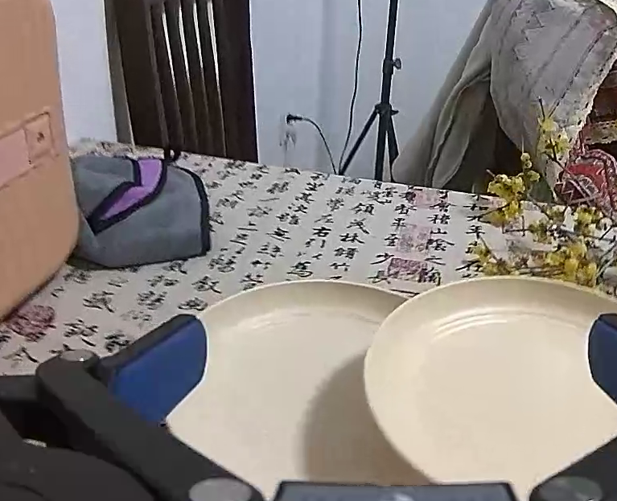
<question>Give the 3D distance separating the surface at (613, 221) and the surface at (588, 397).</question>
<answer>9.6 in.</answer>
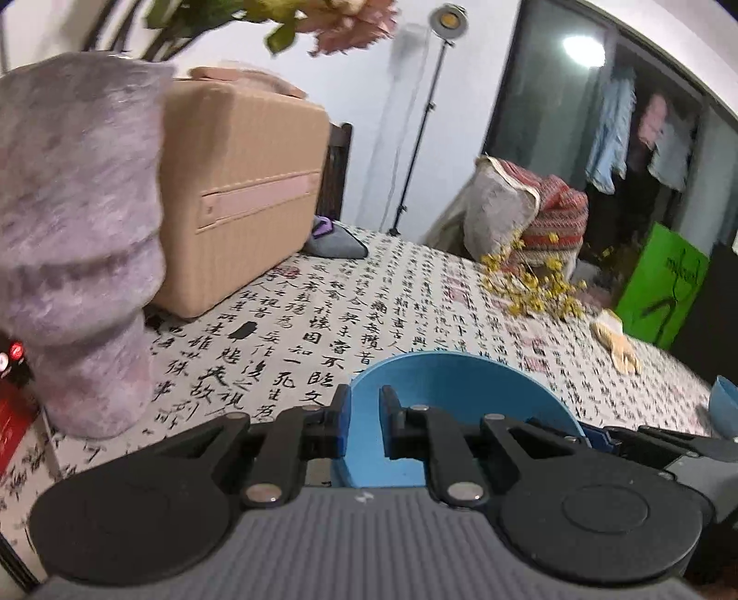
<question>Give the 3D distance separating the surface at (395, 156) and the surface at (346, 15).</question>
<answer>67.8 in.</answer>
